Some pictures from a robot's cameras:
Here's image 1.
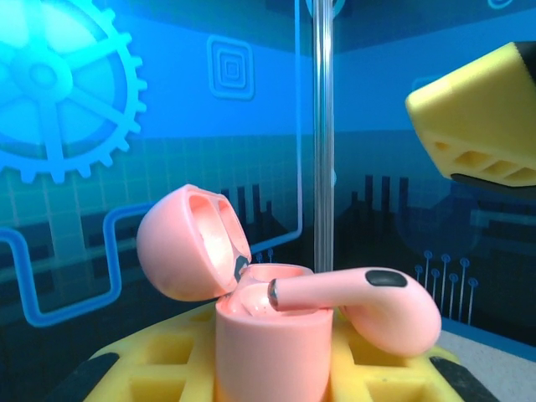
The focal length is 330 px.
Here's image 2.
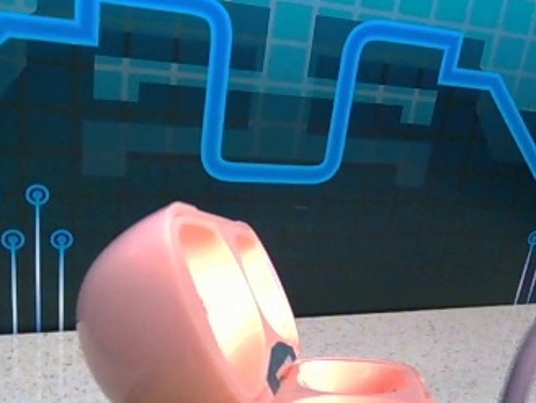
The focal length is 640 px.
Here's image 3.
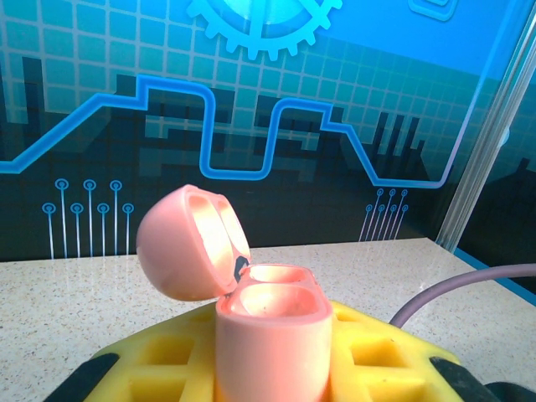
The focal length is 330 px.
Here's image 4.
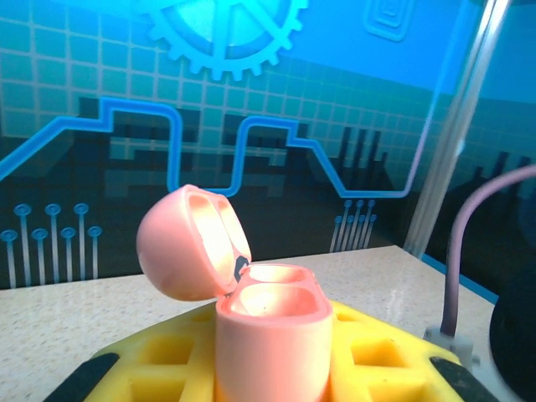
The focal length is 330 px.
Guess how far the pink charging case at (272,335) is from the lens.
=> about 1.9 in
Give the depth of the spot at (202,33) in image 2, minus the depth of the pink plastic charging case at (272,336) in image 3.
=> 18.7 in
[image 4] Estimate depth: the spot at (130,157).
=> about 20.0 in
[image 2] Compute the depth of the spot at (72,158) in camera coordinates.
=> about 20.9 in
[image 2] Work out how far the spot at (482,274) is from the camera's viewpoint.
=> about 27.6 in
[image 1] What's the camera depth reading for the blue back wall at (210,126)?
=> about 24.9 in
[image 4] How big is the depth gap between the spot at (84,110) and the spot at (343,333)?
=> about 15.5 in
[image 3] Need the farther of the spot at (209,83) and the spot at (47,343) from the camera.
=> the spot at (209,83)
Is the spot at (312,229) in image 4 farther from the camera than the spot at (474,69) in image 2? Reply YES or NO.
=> YES
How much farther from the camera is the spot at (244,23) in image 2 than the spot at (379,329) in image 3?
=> 18.1 in
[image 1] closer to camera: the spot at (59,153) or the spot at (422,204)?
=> the spot at (59,153)
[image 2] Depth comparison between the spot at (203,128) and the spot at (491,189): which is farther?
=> the spot at (491,189)
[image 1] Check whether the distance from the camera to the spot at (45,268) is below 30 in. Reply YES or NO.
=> YES
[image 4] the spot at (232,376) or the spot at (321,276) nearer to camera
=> the spot at (232,376)
